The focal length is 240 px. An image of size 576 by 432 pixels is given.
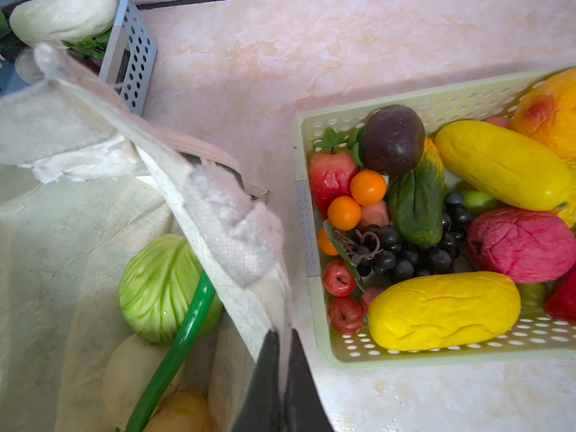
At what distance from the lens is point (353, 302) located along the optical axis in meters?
0.24

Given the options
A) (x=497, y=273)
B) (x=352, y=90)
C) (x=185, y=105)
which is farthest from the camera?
(x=185, y=105)

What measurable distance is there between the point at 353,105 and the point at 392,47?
0.18 m

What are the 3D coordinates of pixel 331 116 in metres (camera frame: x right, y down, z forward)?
(0.042, -0.092, 0.235)

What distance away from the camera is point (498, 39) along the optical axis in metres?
0.32

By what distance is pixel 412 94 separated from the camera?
0.23m

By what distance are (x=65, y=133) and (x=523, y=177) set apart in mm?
296

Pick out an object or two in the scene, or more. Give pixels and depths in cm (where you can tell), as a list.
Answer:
- green cabbage (159, 288): 16.3 cm
- pale green basket (356, 358): 19.1 cm
- long green stalk (173, 351)

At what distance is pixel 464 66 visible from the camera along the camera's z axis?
318 mm

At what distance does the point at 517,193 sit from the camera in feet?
0.68

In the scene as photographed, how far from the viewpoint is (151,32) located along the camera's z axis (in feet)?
1.28

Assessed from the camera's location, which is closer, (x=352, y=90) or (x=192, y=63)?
(x=352, y=90)

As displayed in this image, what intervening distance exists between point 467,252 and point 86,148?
31.2 cm

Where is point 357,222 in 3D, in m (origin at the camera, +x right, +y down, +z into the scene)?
(0.068, 0.005, 0.241)

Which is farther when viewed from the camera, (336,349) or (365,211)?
(365,211)

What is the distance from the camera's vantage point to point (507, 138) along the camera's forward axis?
0.22 m

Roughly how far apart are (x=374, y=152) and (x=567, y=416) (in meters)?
0.28

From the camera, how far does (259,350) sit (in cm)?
8.7
